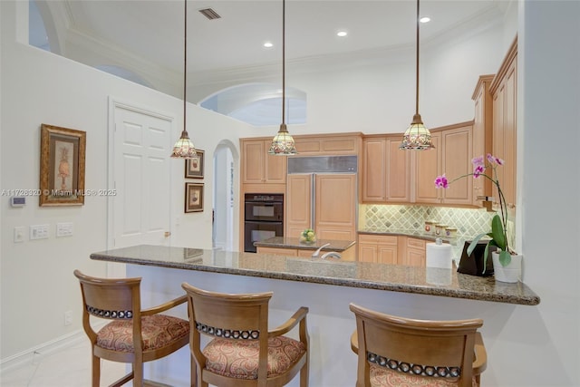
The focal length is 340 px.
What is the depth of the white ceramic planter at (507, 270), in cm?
164.2
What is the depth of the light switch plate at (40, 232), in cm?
290.5
